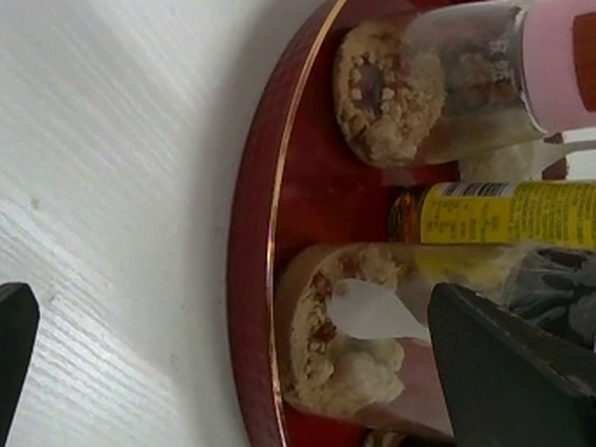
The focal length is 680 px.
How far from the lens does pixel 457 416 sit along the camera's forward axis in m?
0.131

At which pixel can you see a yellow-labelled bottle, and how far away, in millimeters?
[525, 213], 263 millimeters

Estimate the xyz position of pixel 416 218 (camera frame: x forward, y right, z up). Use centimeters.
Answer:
(29.3, 5.0, 0.2)

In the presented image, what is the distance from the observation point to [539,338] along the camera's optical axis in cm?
10.7

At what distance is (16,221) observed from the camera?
0.172 meters

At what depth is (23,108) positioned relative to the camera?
0.174 m

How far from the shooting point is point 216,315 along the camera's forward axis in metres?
0.227

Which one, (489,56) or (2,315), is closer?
(2,315)

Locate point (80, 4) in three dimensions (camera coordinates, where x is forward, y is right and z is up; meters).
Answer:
(0.188, -0.062, 0.062)

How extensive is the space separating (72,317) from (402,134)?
14.6 cm

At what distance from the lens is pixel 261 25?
0.247m

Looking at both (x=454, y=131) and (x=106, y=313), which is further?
(x=454, y=131)

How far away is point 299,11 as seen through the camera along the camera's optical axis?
0.867ft

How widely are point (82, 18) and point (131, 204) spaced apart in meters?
0.055

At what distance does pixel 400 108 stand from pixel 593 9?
7.2cm

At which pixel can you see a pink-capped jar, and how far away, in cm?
(576, 58), 21.9 cm

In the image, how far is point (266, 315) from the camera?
0.209 metres

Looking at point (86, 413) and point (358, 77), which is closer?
point (86, 413)
